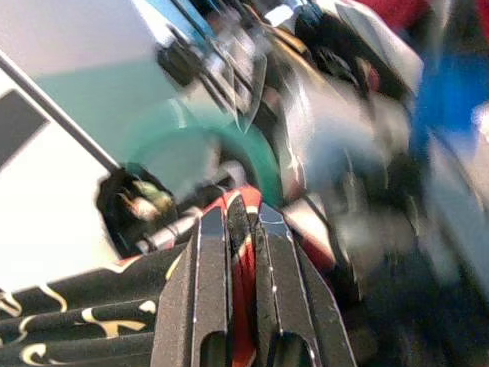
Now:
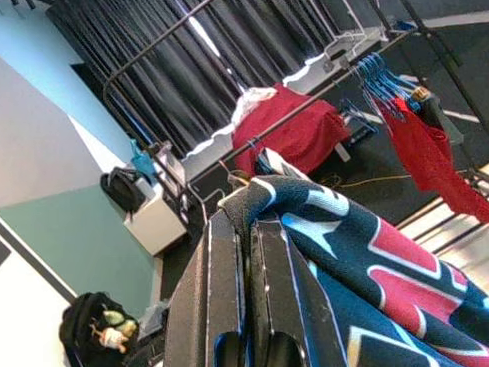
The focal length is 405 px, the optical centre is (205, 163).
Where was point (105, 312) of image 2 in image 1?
[138, 183]
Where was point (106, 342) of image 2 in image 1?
[138, 214]
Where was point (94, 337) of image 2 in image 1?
[126, 207]
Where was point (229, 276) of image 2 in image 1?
on the gripper
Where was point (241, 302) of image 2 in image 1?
on the gripper
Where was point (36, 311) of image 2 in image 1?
[75, 180]
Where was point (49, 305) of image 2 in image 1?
[90, 175]
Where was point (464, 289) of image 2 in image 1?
out of view
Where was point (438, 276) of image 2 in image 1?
out of view
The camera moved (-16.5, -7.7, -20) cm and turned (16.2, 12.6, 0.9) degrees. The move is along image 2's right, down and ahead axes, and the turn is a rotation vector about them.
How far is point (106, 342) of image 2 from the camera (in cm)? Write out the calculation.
Match in image 1: (138, 214)
Lens distortion: small
With the camera's turn undone = (138, 214) rotated by (-16.2, -12.6, -0.9) degrees = (33, 349)
Shift in x = 33 - 106 = -73 px
Pixels from centre = 33 - 205 = -172 px
Depth = (focal length * move right - pixels from centre * move ahead) / shift = (405 * (-16.5) - (-172) * (-20)) / (-73) = (-6682.5 - 3440) / (-73) = -10122.5 / (-73) = 138.7 cm
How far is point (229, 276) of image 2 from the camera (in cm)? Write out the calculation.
Match in image 1: it moves with the camera, so can't triangulate
Depth: about 7.9 cm
